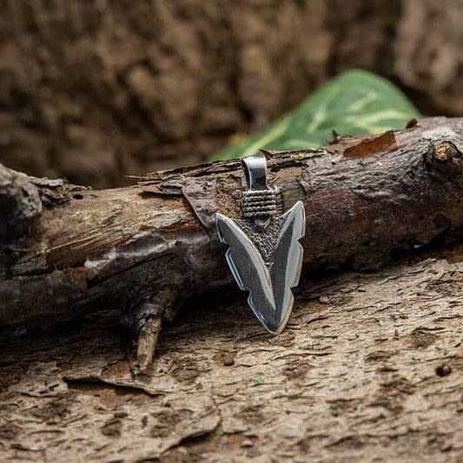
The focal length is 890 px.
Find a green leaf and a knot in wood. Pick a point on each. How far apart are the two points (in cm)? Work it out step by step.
Green leaf: pixel (334, 113), depth ≈ 27.7 cm
Knot in wood: pixel (446, 152), depth ≈ 20.3 cm
Gap in the image plane ≈ 2.5 cm
Depth gap = 27.7 − 20.3 = 7.4 cm
Straight-line distance = √(gap in the image plane² + depth gap²) = √(2.5² + 7.4²) = 7.8 cm
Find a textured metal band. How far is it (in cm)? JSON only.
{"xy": [259, 203], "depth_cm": 20.0}
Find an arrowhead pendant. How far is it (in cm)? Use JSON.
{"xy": [265, 247], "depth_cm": 19.8}
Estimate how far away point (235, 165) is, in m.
0.208
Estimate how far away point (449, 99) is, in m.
0.374
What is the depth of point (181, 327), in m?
0.201
